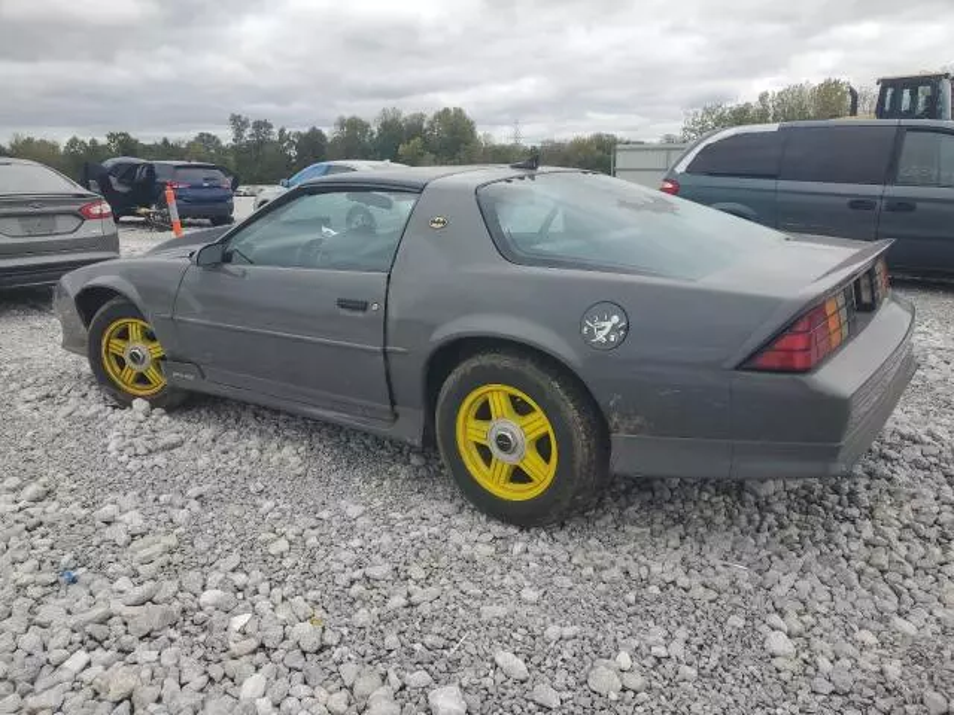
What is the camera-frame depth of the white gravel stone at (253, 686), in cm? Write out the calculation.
Edge pixels: (255, 673), (255, 700)
Actual span parallel to the image plane ≈ 7.7 cm
Span in the image = 700 - 673 = 27 px
Focal length ≈ 740 px
Distance from the camera = focal length × actual span / span in the image = 740 × 7.7 / 27 = 211.0 cm
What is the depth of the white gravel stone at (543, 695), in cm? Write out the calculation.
Edge pixels: (530, 696), (559, 696)
Actual span parallel to the image plane ≈ 7.9 cm
Span in the image = 559 - 530 = 29 px
Distance from the camera = focal length × actual span / span in the image = 740 × 7.9 / 29 = 201.6 cm
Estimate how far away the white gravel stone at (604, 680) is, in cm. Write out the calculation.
Edge pixels: (586, 681), (620, 681)
Actual span parallel to the image plane ≈ 9.5 cm
Span in the image = 620 - 586 = 34 px
Distance from the camera = focal length × actual span / span in the image = 740 × 9.5 / 34 = 206.8 cm
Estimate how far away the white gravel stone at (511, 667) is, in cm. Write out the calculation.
Edge pixels: (497, 651), (525, 679)
Actual span parallel to the image plane ≈ 11.5 cm
Span in the image = √((525 - 497)² + (679 - 651)²) = 40 px
Distance from the camera = focal length × actual span / span in the image = 740 × 11.5 / 40 = 212.8 cm
